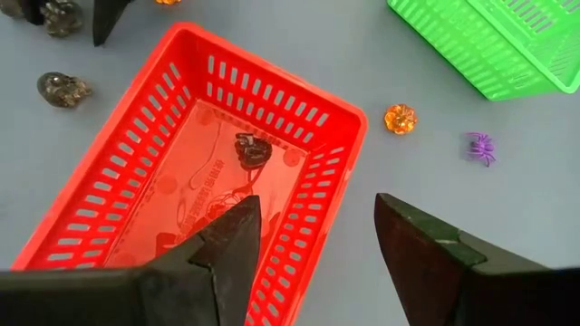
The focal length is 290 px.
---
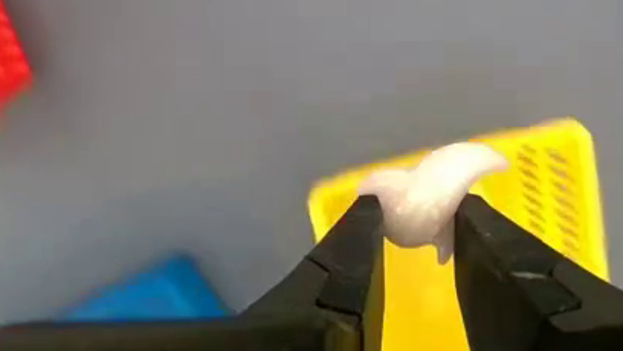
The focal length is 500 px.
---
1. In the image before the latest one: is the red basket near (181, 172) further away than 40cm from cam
No.
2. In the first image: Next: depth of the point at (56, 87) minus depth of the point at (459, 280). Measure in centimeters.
10.9cm.
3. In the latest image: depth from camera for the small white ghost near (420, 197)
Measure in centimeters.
9.7cm.
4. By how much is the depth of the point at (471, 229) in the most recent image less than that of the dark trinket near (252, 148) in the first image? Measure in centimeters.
10.3cm.
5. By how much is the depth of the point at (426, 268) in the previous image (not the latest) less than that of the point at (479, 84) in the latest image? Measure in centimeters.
16.1cm.
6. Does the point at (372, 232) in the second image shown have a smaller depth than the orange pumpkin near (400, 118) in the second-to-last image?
Yes.
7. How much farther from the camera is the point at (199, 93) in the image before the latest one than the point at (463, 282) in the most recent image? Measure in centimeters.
9.7cm.
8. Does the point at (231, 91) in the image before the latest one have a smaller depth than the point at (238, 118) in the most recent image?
Yes.
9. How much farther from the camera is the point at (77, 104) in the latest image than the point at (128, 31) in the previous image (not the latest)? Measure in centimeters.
3.5cm.
